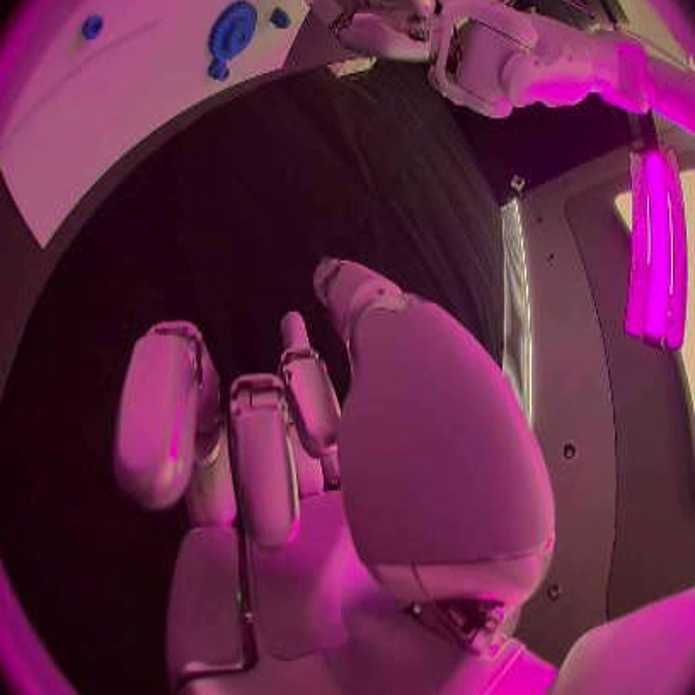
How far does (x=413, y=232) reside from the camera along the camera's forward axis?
90.9 centimetres

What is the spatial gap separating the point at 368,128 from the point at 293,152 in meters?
0.497

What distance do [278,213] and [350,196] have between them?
0.936 feet

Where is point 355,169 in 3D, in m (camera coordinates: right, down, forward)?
(0.023, -0.551, 0.788)

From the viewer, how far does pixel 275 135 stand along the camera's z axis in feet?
2.002

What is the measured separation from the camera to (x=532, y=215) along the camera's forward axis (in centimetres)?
169.3

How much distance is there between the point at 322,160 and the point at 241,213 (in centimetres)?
35.9

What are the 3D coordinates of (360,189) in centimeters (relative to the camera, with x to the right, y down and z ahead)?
(4.3, -47.0, 77.9)

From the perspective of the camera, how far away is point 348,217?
72.0 centimetres

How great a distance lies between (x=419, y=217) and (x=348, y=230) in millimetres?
455

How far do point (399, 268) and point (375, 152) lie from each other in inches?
18.93

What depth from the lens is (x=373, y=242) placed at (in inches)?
29.95

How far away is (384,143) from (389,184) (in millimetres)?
240

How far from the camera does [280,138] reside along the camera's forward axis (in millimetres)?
619

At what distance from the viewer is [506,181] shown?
6.363 feet

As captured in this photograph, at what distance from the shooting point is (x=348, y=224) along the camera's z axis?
2.343ft

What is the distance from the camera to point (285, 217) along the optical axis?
0.592 metres

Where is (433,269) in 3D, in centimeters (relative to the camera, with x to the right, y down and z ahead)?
(37.4, -27.4, 94.0)
